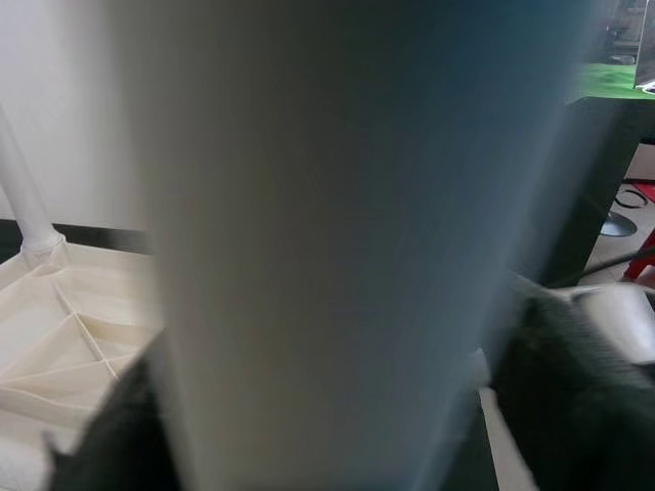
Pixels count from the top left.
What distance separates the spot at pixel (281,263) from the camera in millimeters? Maybe 65 mm.
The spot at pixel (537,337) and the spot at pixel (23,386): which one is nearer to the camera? The spot at pixel (537,337), I think.
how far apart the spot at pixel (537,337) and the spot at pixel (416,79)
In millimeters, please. About 46 mm apart.
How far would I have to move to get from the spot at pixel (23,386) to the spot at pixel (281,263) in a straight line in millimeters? Roughly 460 mm.
